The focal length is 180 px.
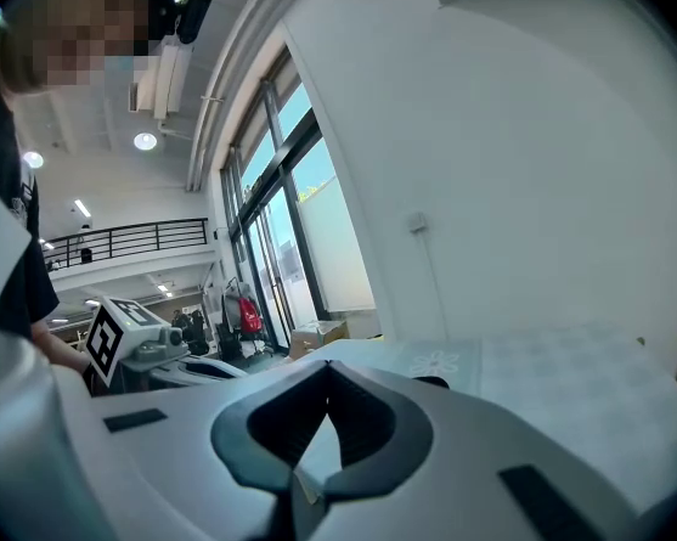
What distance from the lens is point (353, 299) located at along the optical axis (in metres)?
1.668

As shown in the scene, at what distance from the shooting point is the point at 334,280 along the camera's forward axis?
5.869 feet

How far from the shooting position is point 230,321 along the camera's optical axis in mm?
2751

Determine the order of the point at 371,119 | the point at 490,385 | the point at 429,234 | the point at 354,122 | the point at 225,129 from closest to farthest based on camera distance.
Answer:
the point at 490,385 < the point at 429,234 < the point at 371,119 < the point at 354,122 < the point at 225,129

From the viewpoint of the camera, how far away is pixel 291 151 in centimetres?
179.2

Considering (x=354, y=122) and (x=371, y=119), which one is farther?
(x=354, y=122)

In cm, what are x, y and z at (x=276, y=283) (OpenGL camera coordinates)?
(-89.1, -19.2, -255.3)

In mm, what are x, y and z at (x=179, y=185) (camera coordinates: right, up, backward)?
(-4474, 2435, -3920)

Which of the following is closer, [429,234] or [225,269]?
[429,234]

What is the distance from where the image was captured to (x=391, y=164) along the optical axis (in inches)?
34.83

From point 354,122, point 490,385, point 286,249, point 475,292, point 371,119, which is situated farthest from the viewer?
point 286,249

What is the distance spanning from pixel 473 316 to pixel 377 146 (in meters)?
1.010

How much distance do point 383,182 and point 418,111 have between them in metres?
0.425

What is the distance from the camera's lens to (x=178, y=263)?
3.680 meters

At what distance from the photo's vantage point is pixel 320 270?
6.298 feet

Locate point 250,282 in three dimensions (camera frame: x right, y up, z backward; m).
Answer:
(-1.617, -0.223, -3.193)

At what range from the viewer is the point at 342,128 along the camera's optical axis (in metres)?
1.044

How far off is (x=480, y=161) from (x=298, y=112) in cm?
220.5

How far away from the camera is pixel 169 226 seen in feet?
12.066

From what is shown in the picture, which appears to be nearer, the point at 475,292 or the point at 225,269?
the point at 475,292

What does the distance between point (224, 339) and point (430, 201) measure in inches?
147.71

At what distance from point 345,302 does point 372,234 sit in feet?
2.882

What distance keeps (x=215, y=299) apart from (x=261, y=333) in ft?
6.226
